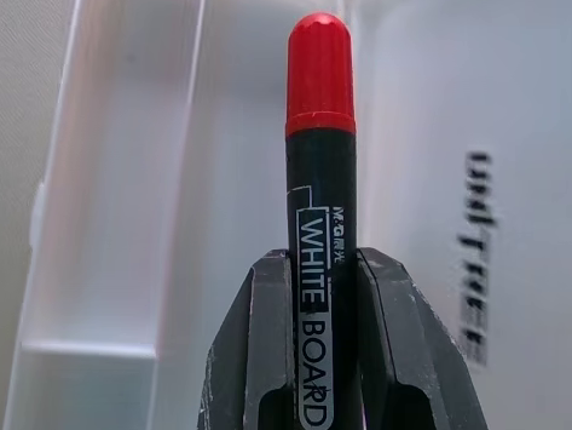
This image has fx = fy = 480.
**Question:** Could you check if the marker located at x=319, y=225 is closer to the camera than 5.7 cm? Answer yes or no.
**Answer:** No.

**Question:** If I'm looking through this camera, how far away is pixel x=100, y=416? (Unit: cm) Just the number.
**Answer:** 14.1

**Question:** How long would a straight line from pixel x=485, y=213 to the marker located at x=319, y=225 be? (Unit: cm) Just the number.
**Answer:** 4.5

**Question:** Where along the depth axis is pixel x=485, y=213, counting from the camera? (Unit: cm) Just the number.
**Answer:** 11.9

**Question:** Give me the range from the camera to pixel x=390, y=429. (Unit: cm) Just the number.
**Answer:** 7.9

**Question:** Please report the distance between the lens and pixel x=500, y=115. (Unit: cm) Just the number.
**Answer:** 11.9

